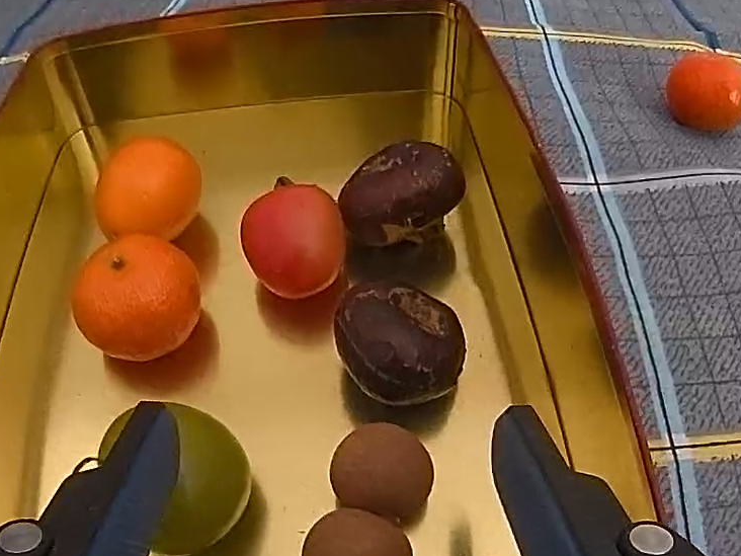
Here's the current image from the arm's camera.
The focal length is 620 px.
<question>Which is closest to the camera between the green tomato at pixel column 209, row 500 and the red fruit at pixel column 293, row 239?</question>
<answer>green tomato</answer>
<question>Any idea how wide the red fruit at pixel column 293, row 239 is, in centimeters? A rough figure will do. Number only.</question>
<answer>3</answer>
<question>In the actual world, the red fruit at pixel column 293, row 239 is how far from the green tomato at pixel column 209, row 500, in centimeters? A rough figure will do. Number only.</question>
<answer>8</answer>
